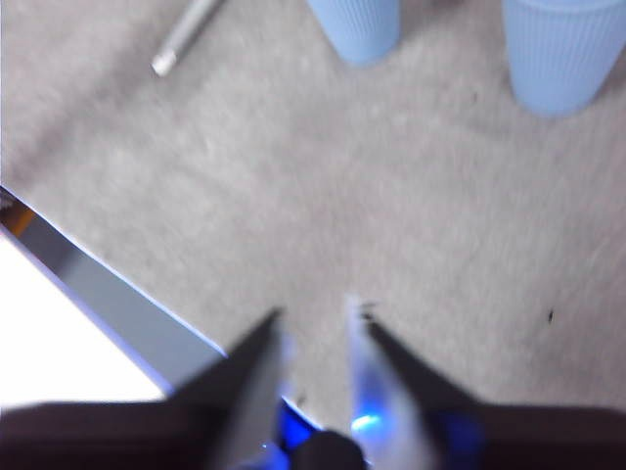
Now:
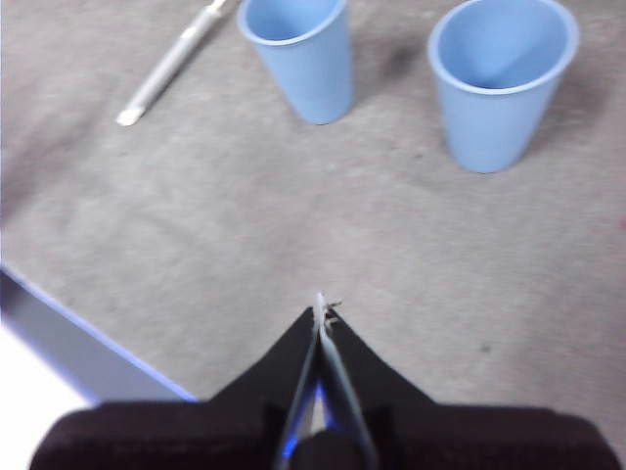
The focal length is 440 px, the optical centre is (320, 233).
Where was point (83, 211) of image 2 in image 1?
[119, 163]
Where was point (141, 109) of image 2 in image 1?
[174, 54]
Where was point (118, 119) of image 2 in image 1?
[152, 65]
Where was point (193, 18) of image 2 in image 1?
out of view
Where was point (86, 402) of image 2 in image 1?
[125, 355]
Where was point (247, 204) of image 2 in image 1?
[285, 154]
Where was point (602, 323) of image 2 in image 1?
out of view
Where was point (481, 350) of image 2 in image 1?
[545, 317]
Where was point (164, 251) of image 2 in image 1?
[200, 204]
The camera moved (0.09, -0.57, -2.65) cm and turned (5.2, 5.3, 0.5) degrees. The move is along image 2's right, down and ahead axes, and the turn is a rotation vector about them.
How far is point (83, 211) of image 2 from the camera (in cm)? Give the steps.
Match in image 1: (119, 163)
Lens distortion: small
With the camera's turn undone = (119, 163) rotated by (-5.2, -5.3, -0.5) degrees = (69, 203)
Parallax in x = 69 - 83 = -14 px
Pixels from centre = 69 - 320 = -251 px
Depth = (focal length × move right - pixels from centre × move ahead) / parallax = (440 × 0.09 - (-251) × (-2.65)) / (-14) = (39.6 - 665.15) / (-14) = -625.55 / (-14) = 44.7 cm
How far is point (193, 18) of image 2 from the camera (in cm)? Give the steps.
Match in image 1: out of view, so can't triangulate
Depth ≈ 53.0 cm
